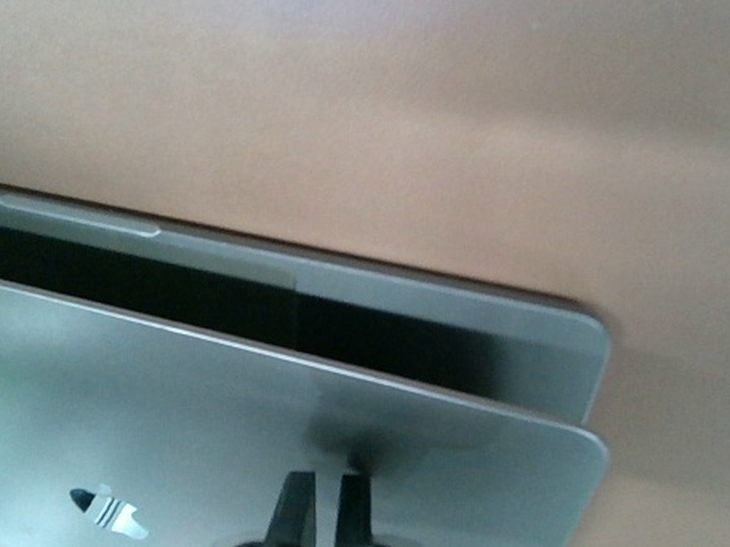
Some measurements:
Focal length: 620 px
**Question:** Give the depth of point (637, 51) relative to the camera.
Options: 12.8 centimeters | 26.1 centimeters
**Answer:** 12.8 centimeters

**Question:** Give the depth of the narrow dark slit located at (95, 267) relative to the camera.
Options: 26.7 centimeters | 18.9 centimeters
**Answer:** 18.9 centimeters

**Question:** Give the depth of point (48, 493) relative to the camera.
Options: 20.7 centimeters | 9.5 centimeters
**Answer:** 20.7 centimeters

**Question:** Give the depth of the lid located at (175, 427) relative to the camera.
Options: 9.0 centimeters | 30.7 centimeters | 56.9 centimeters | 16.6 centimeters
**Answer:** 16.6 centimeters

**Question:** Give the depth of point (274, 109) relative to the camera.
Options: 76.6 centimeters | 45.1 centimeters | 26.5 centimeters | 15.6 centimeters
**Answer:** 15.6 centimeters

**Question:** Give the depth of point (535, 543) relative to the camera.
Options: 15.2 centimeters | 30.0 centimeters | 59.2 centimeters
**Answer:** 15.2 centimeters

